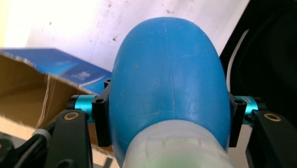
Compared with the point at (48, 110), the box @ (34, 87) is farther from the lens by one hundred seven millimetres.
The point at (142, 110) sits sixty-seven millimetres from the camera.
The range from the camera to the point at (279, 16) is three hundred seventy-five millimetres.
